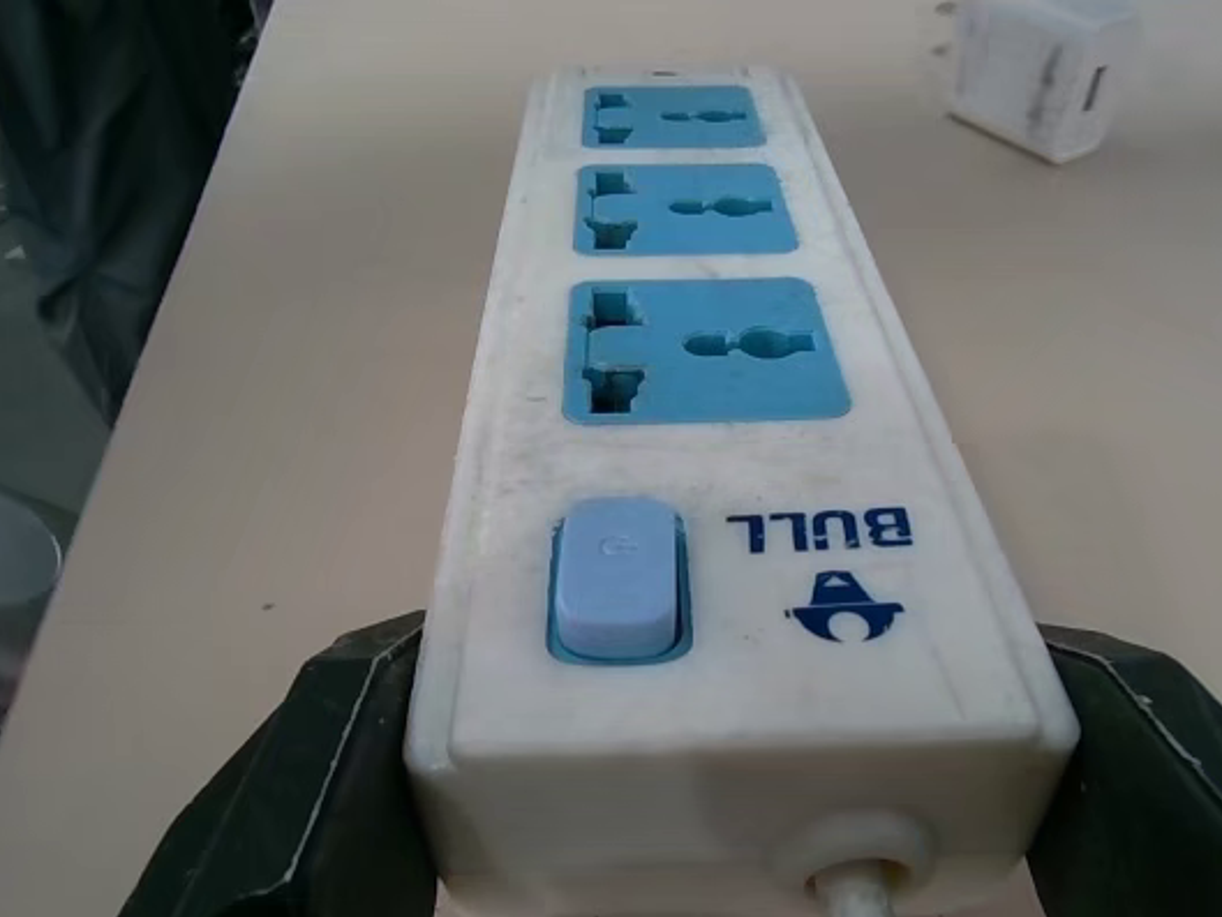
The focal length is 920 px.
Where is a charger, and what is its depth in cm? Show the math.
Position in the image: (1040, 70)
Endpoints: (952, 81), (1126, 81)
Apparent size = 1126 - 952 = 174 px
True size ~ 4.4 cm
Depth = focal length * true size / apparent size = 920 * 4.4 / 174 = 23.3 cm
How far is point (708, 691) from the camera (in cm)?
7.3
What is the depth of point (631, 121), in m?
0.160
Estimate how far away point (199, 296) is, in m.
0.212
